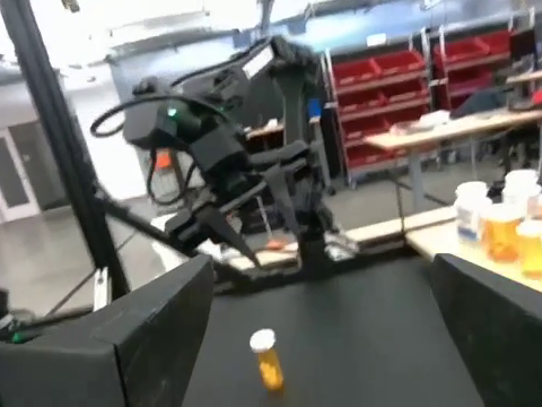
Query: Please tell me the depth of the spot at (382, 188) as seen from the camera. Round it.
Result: Depth: 4.21 m.
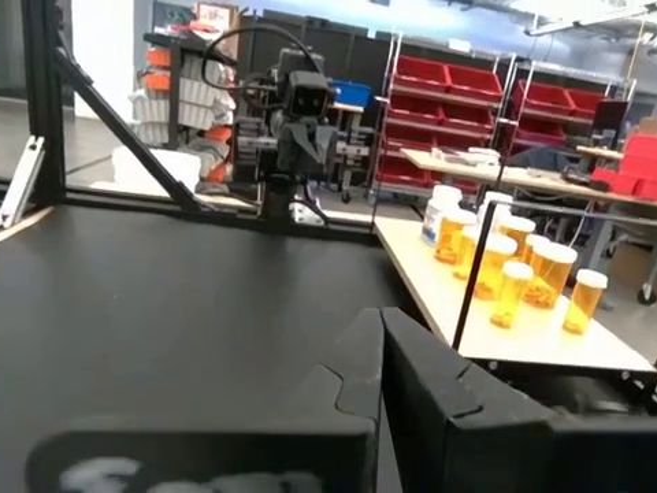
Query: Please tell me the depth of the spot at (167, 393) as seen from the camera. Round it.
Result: Depth: 0.34 m.
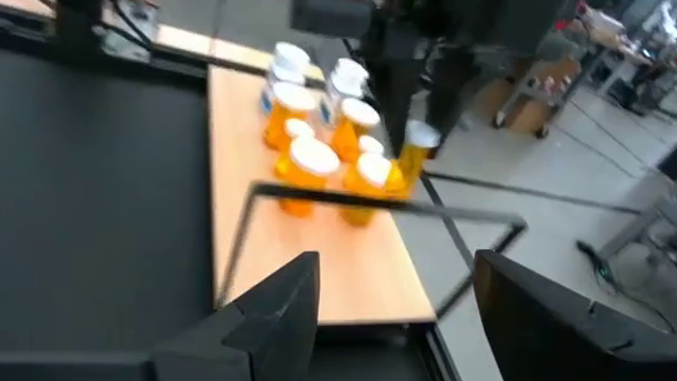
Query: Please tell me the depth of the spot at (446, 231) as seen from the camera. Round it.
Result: Depth: 2.03 m.
